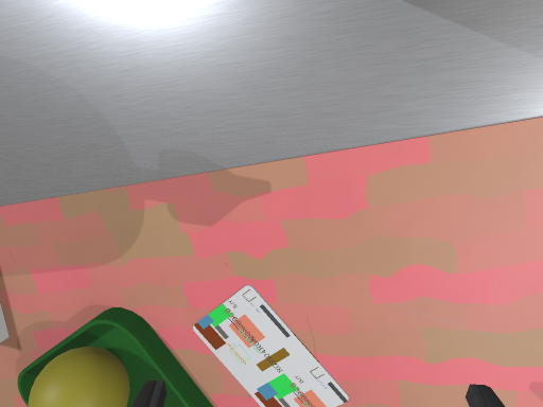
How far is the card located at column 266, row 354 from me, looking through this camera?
0.233 meters

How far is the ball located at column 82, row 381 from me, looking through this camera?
0.231 meters

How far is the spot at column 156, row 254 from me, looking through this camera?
0.238 meters

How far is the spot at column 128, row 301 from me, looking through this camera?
0.257 meters

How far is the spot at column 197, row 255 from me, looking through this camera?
0.229 meters

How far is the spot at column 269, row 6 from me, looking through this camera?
0.177 meters

